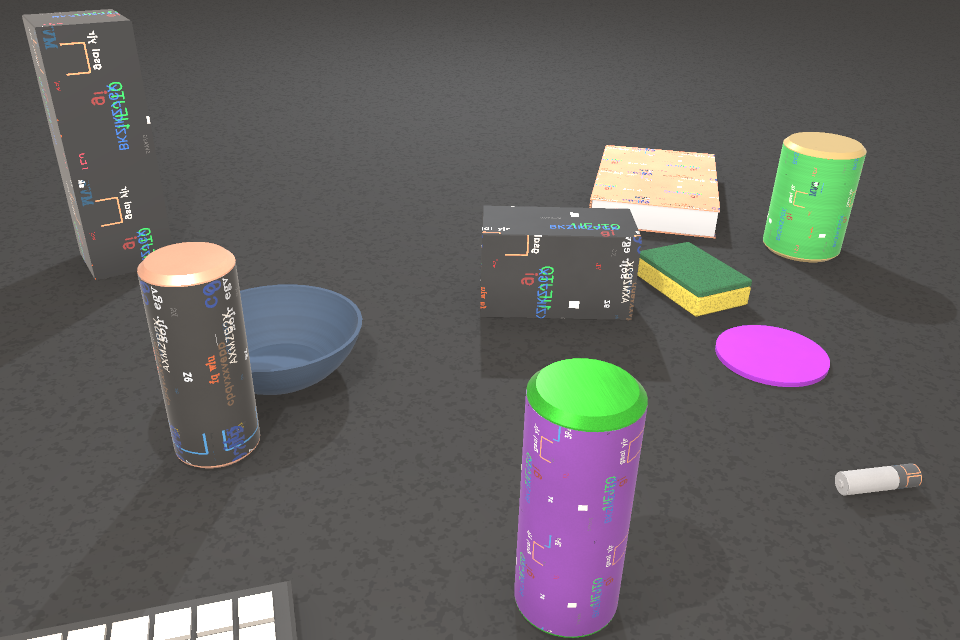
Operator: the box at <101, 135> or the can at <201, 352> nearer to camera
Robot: can
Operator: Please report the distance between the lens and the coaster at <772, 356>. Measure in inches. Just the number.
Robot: 24.5
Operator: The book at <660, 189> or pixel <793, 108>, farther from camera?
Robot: pixel <793, 108>
